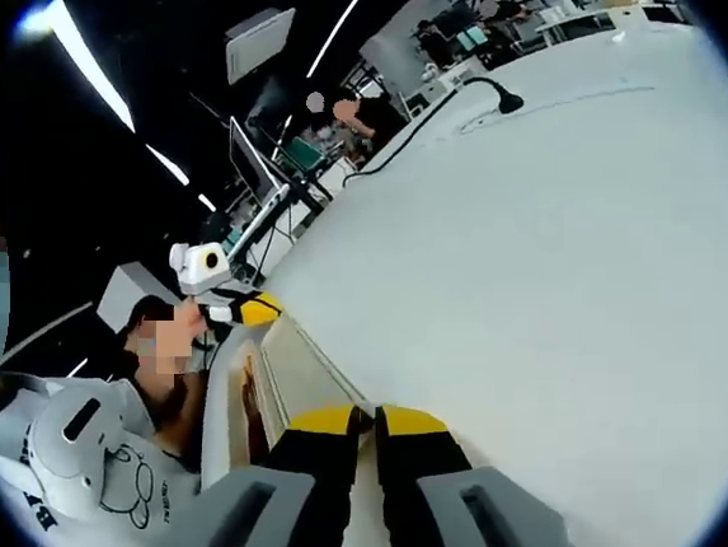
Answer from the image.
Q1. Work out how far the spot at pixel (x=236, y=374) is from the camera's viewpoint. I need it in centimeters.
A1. 27.3

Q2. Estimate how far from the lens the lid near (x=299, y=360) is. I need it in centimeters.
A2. 21.9

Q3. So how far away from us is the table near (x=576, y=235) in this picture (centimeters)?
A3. 10.2

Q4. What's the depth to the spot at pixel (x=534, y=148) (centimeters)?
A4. 17.7

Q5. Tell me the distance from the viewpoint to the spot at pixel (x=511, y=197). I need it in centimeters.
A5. 16.1

